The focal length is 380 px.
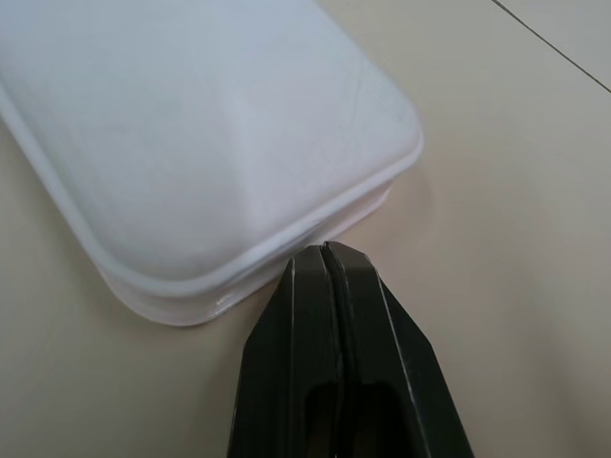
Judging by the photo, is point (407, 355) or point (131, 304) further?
point (131, 304)

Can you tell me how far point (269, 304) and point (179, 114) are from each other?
0.049m

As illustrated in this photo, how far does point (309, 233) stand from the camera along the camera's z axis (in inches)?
3.27

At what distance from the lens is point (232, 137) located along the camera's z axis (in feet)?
0.279

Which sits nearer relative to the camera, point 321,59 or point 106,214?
point 106,214

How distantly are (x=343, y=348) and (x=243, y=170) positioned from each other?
0.043 metres

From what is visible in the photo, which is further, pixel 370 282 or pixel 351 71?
pixel 351 71

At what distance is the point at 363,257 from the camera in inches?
2.87

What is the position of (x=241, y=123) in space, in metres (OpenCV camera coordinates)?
(-0.015, -0.024, 0.087)

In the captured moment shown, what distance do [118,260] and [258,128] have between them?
0.042m

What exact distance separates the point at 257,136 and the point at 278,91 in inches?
0.62

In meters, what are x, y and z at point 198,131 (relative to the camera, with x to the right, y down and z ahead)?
(-0.024, -0.022, 0.084)

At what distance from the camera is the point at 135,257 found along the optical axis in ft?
0.229

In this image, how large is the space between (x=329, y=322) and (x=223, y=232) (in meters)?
0.027

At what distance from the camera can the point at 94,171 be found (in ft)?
0.246

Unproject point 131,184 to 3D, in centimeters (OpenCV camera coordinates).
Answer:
(-3.4, -0.9, 7.5)

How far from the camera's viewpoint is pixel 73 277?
9.2 centimetres

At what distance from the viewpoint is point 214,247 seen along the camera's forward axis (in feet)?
0.234

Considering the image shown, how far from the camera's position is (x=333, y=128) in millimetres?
92

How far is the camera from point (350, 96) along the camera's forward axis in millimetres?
99
